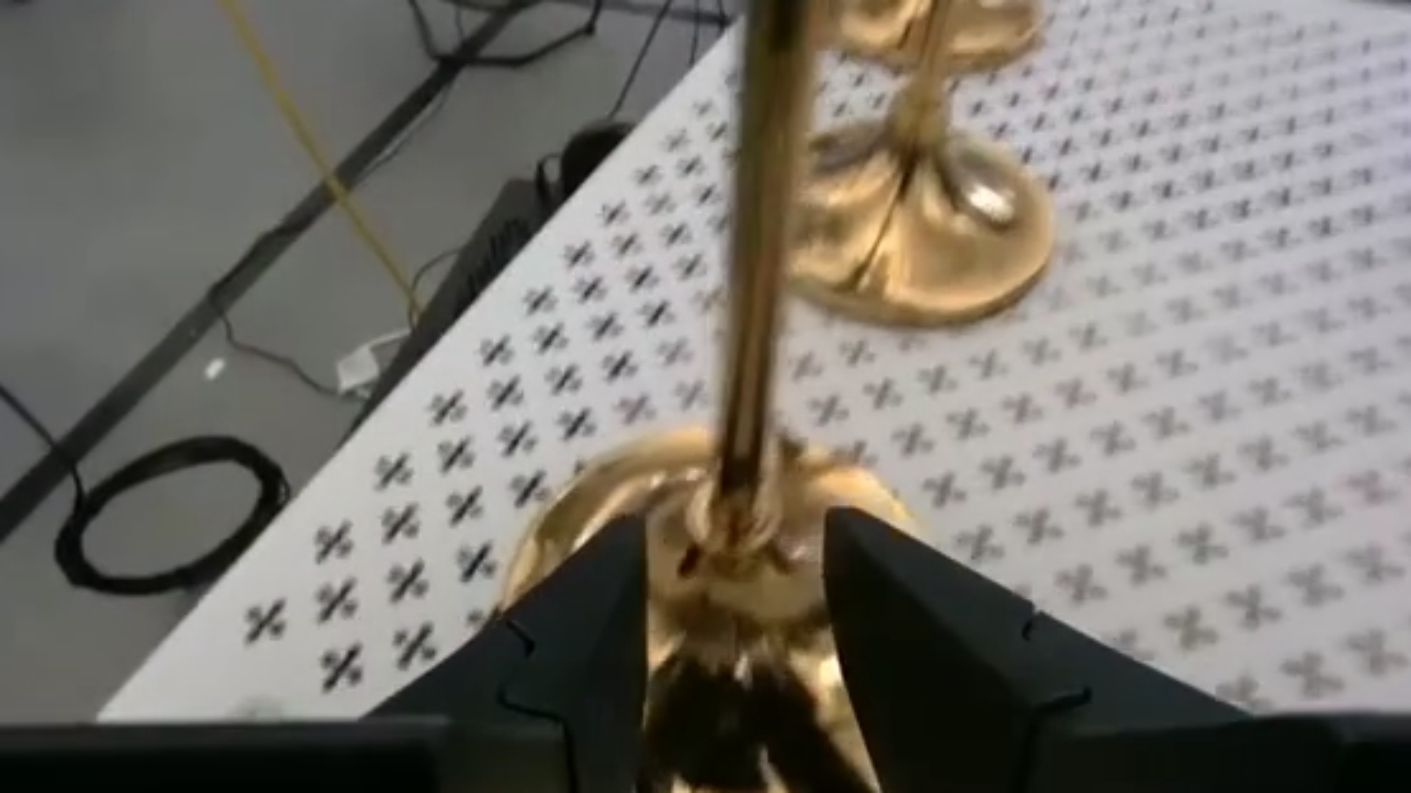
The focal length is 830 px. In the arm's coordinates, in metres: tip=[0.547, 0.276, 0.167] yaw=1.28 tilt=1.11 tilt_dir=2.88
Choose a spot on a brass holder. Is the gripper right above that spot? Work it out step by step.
Brass holder: at (756, 766)
Where the gripper would land: (728, 537)
Error right in the picture ≈ 0.002 m
Error up in the picture ≈ -0.024 m
Picture right, in the arm's axes = (cos(yaw), sin(yaw)) = (cos(1.28), sin(1.28)) = (0.287, 0.958)
Picture up, in the arm's axes = (-sin(yaw), cos(yaw)) = (-0.958, 0.287)
Move = error right × picture right + error up × picture up = 0.002 × (0.287, 0.958) + (-0.024) × (-0.958, 0.287) = (0.024, -0.005) m
Target = tip + move = (0.547, 0.276) + (0.024, -0.005) = (0.571, 0.271) m
Length of the move = √(0.024² + (-0.005)²) = 0.025 m
Lined up (within 0.02 m)? 0.025 ≥ 0.02, so no
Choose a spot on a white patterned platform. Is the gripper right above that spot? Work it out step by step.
White patterned platform: at (1168, 446)
Where the gripper would land: (728, 537)
Error right in the picture ≈ 0.076 m
Error up in the picture ≈ 0.027 m
Picture right, in the arm's axes = (cos(yaw), sin(yaw)) = (cos(1.28), sin(1.28)) = (0.287, 0.958)
Picture up, in the arm's axes = (-sin(yaw), cos(yaw)) = (-0.958, 0.287)
Move = error right × picture right + error up × picture up = 0.076 × (0.287, 0.958) + 0.027 × (-0.958, 0.287) = (-0.004, 0.081) m
Target = tip + move = (0.547, 0.276) + (-0.004, 0.081) = (0.543, 0.357) m
Length of the move = √((-0.004)² + 0.081²) = 0.081 m
Lined up (within 0.02 m)? 0.081 ≥ 0.02, so no
